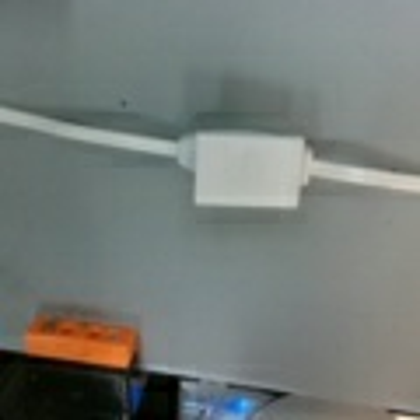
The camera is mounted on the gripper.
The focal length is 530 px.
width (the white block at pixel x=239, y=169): 3 centimetres
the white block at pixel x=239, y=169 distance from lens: 22 centimetres
